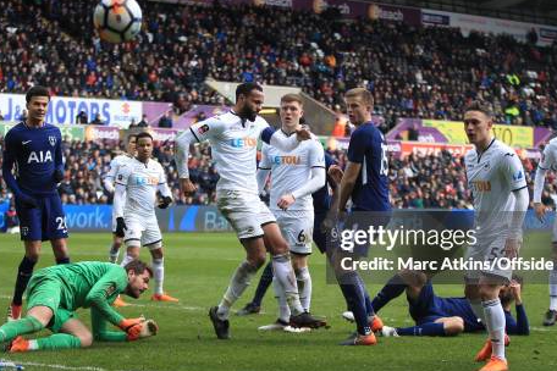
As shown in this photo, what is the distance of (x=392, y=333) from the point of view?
34.2 ft

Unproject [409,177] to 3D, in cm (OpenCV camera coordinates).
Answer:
(507, -31, 4344)

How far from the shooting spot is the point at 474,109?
8.40 meters

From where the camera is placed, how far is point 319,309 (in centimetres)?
1348

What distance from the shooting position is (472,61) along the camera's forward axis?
5660 cm

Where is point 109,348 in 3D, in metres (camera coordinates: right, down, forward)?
(-1.39, 1.34, 9.25)

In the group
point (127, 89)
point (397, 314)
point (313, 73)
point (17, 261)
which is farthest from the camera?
point (313, 73)

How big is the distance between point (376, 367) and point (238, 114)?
3.09 metres

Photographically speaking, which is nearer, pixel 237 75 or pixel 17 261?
pixel 17 261

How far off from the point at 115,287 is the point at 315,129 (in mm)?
37560

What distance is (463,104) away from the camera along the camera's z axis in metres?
52.8

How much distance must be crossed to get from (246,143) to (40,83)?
2916 cm

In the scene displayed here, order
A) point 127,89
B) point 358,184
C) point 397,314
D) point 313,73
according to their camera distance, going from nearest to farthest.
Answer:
1. point 358,184
2. point 397,314
3. point 127,89
4. point 313,73

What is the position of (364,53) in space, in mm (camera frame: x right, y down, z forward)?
(4008, -6168, 52223)

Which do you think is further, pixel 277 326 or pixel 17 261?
pixel 17 261

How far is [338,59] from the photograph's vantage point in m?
51.1

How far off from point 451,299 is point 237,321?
2387mm

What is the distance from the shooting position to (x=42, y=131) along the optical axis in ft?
36.1

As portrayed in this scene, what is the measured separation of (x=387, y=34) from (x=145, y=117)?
61.7 feet

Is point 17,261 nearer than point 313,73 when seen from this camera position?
Yes

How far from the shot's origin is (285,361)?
865 cm

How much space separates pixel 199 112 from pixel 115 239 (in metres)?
25.4

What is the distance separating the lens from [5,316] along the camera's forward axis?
1175 cm
